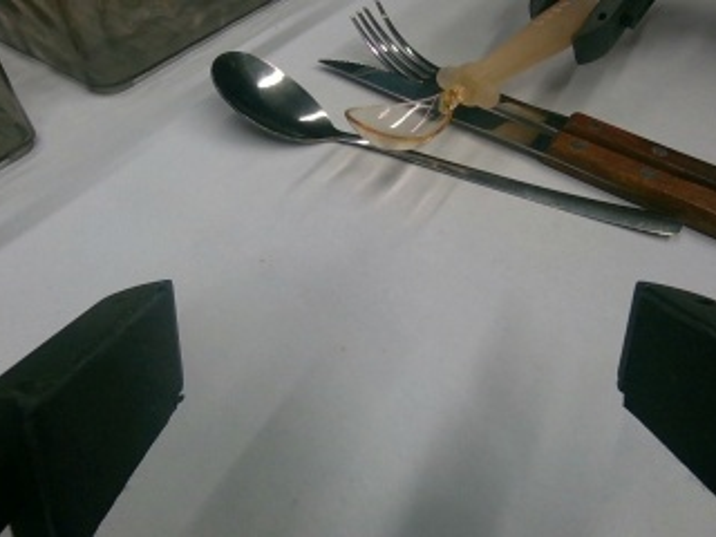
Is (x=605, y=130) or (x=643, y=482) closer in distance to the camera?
(x=643, y=482)

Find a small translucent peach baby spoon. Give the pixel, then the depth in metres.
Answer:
[464,83], 0.192 metres

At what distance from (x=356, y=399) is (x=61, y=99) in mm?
171

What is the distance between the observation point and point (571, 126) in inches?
7.77

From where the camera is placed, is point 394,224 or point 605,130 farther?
point 605,130

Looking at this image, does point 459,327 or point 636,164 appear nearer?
point 459,327

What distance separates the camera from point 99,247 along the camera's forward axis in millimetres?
153

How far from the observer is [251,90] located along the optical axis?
0.599ft

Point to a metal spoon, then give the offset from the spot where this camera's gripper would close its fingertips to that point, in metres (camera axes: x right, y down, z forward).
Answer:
(294, 106), offset (-0.034, -0.071, 0.076)

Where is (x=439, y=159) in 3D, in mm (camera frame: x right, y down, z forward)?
(32, -43, 191)

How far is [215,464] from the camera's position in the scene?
0.118 m

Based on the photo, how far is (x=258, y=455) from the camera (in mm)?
120

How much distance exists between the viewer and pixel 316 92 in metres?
0.213

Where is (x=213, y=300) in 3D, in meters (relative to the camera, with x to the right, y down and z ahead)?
(-0.043, 0.010, 0.146)

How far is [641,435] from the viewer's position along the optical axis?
0.434ft

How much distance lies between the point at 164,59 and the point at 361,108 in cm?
9.2

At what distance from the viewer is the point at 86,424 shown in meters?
0.062

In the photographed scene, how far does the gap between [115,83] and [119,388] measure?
17.2 centimetres

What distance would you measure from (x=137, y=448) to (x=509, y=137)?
0.175 metres
